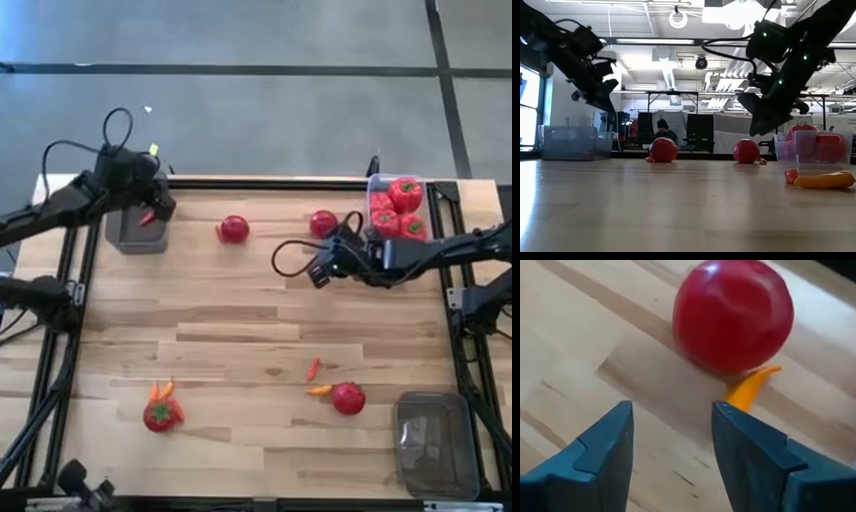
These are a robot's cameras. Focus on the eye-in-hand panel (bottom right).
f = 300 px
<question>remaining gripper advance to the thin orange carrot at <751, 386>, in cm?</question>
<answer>Something like 7.3 centimeters.</answer>
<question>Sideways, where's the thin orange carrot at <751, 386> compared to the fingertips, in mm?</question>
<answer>It comes to 53 millimeters to the right.</answer>
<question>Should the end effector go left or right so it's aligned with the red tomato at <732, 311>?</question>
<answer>I'd say right.</answer>
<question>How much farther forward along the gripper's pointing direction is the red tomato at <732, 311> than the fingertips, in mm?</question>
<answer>57 millimeters in the pointing direction.</answer>
